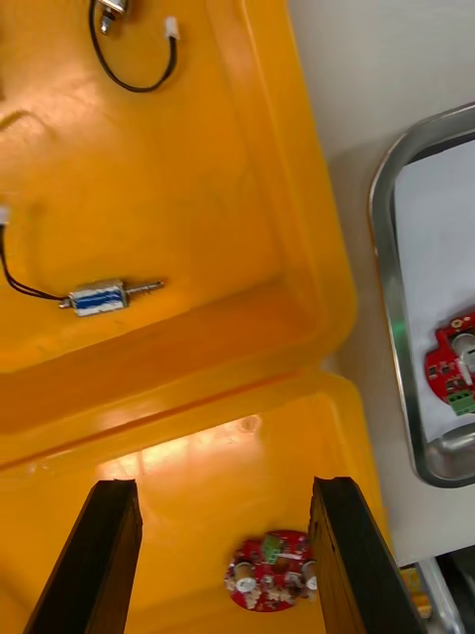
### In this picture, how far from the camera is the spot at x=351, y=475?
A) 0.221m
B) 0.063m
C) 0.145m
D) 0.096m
A

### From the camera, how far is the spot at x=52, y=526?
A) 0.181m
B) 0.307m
B

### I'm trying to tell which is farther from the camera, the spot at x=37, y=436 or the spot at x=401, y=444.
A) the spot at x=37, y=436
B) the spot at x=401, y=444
B

